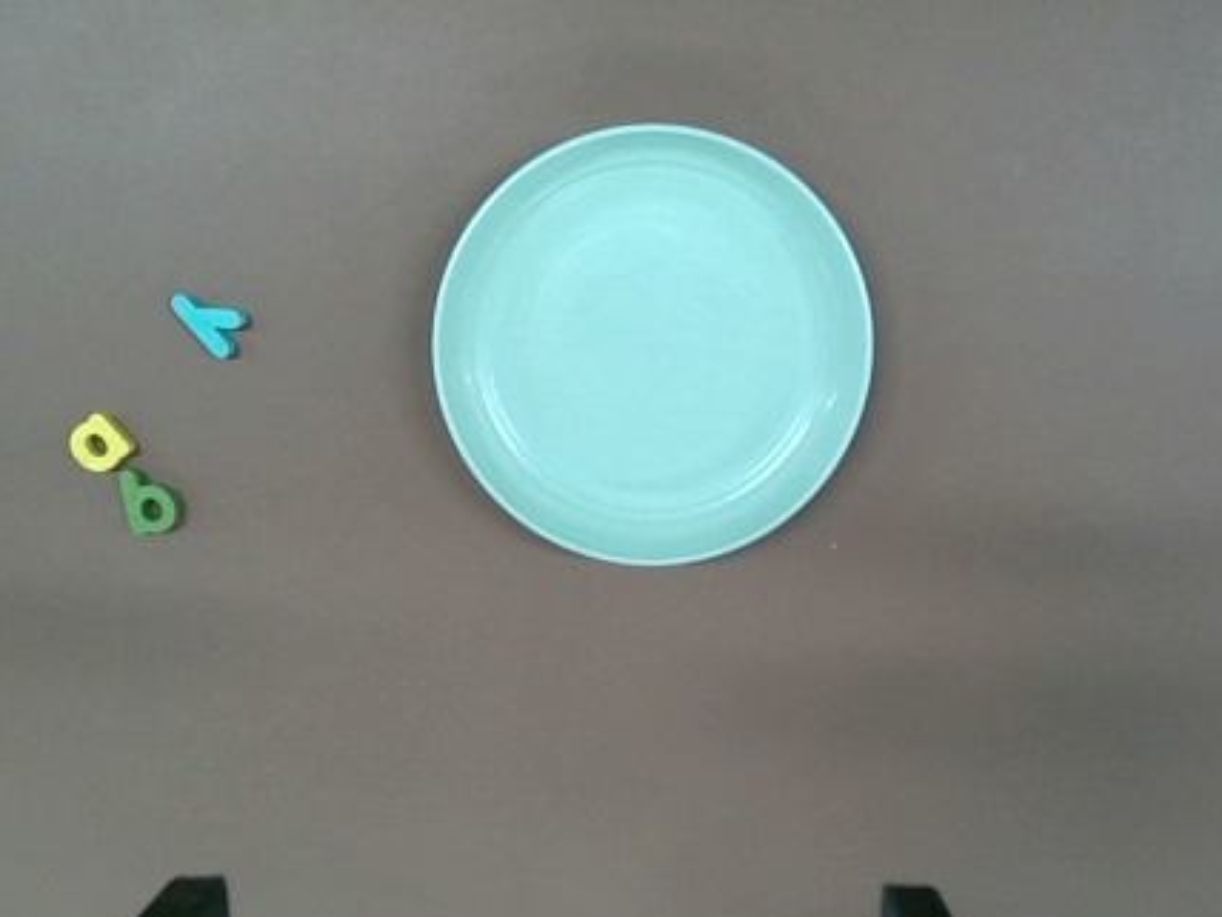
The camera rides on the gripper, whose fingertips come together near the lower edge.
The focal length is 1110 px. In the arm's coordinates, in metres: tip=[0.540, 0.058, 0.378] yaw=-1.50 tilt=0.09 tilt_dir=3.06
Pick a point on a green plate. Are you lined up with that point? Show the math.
Green plate: at (652, 315)
Where the gripper would land: (618, 470)
Offset right in the picture ~ 0.016 m
Offset up in the picture ~ 0.073 m
Picture right, in the arm's axes = (cos(yaw), sin(yaw)) = (cos(-1.50), sin(-1.50)) = (0.071, -0.997)
Picture up, in the arm's axes = (-sin(yaw), cos(yaw)) = (0.997, 0.071)
Move = offset right * picture right + offset up * picture up = 0.016 * (0.071, -0.997) + 0.073 * (0.997, 0.071) = (0.074, -0.011) m
New position = tip + move = (0.540, 0.058) + (0.074, -0.011) = (0.614, 0.047) m
Length of the move = sqrt(0.074**2 + (-0.011)**2) = 0.075 m
Lined up (within 0.02 m)? 0.075 >= 0.02, so no
